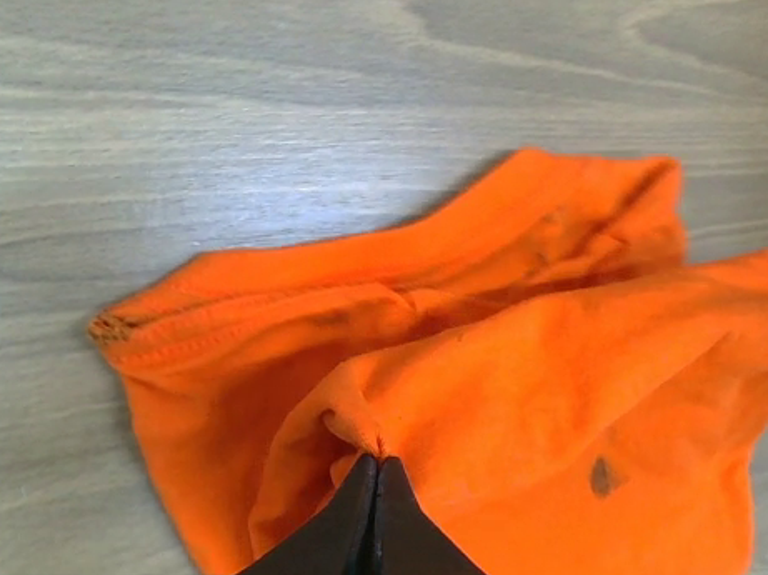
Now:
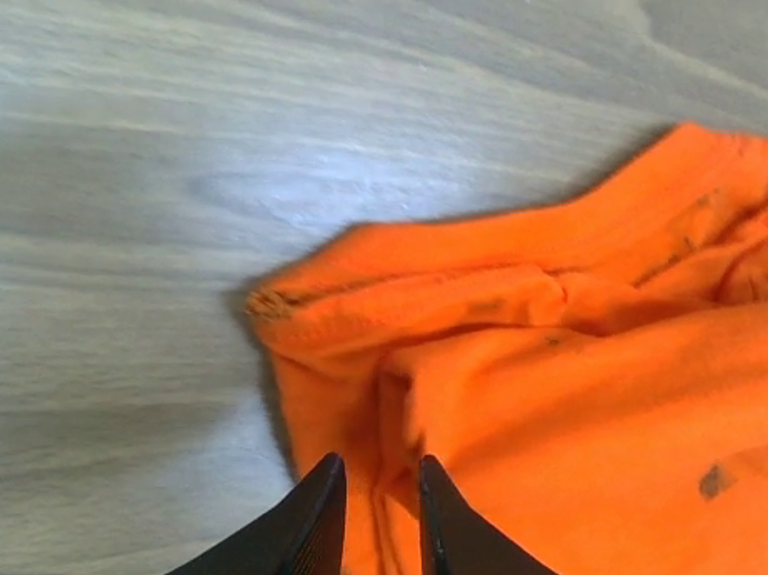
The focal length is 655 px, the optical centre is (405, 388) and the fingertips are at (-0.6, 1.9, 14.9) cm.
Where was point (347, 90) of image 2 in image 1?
[107, 146]
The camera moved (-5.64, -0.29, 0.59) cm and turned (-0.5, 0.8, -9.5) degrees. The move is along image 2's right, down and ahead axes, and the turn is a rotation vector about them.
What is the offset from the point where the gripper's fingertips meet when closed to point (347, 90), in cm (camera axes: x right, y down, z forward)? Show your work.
In image 1: (107, 146)
Lens distortion: small
Without the rotation = (107, 146) rotated by (0.5, -0.8, 9.5) degrees = (140, 91)
Parallax in x = 140 - 347 = -207 px
Pixels from centre = 140 - 405 = -265 px
Depth = (focal length × move right - pixels from centre × move ahead) / parallax = (655 × (-5.64) - (-265) × 0.59) / (-207) = (-3694.2 - (-156.35)) / (-207) = -3537.85 / (-207) = 17.1 cm
Right of the camera = (x - centre x) × depth / focal length = (347 - 405) × 17.1 / 655 = -1.5 cm
Down from the camera = (y - centre y) × depth / focal length = (90 - 388) × 17.1 / 655 = -7.8 cm
From the fingertips = (right, down, depth) - fingertips = (-1.5, -7.8, 17.1) - (-0.6, 1.9, 14.9) = (-0.9, -9.7, 2.2) cm
Would closing now pinch that exact spot? no
